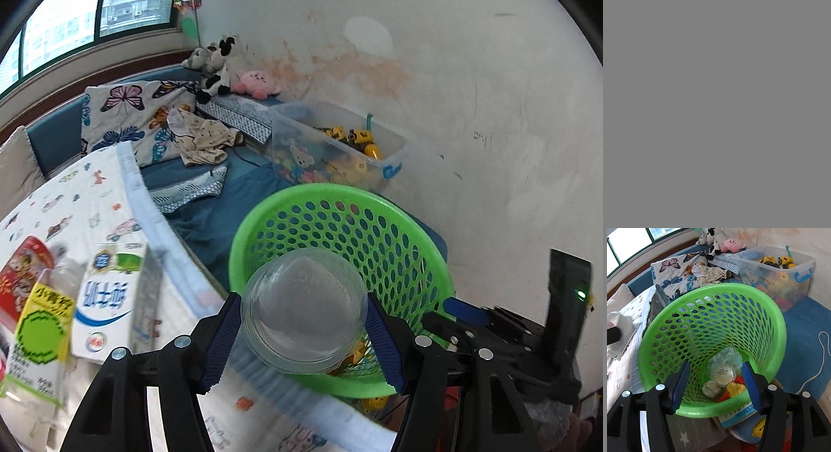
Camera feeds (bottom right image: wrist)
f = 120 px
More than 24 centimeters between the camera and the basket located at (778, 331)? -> no
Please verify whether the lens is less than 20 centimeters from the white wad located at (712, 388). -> no
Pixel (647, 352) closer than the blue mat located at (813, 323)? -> yes
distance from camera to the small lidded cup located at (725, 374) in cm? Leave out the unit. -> 33.2
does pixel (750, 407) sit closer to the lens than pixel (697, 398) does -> no
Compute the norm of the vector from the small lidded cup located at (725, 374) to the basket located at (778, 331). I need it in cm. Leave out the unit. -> 21.7
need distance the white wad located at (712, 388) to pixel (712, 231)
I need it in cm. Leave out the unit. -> 126.0
